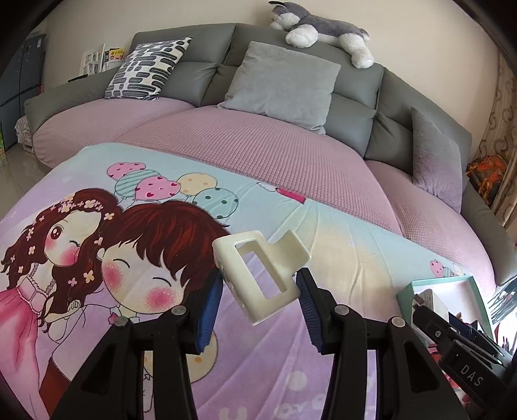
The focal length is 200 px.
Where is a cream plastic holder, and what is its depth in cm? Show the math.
Pixel: (284, 257)
Edges: (228, 286), (303, 244)
Size in the image = √((303 − 228)² + (286 − 244)²) = 86 px
Real size ≈ 4.8 cm
Distance = focal length × real size ÷ size in the image = 200 × 4.8 ÷ 86 = 11.2 cm
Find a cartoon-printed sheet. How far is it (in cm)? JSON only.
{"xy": [115, 234], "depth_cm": 17.4}
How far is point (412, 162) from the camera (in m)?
0.67
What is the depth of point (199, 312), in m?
0.07
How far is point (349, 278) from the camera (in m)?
0.21
